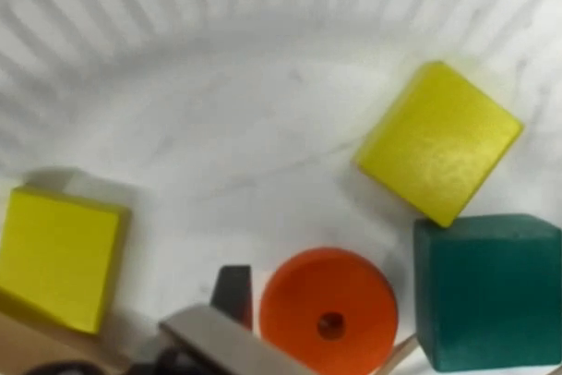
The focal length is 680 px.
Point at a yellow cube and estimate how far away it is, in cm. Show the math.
Location: (442, 136)
Edges: (399, 194), (478, 89)
Span in the image = sqrt((478 - 399)**2 + (194 - 89)**2) = 131 px
Physical span ~ 3.1 cm
Depth = focal length * physical span / span in the image = 680 * 3.1 / 131 = 16.1 cm
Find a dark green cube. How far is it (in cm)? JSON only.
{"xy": [487, 260], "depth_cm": 16.0}
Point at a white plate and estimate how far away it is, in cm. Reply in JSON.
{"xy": [180, 57], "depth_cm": 16.8}
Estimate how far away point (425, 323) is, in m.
0.170
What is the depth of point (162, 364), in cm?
11.0
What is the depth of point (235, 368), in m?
0.105
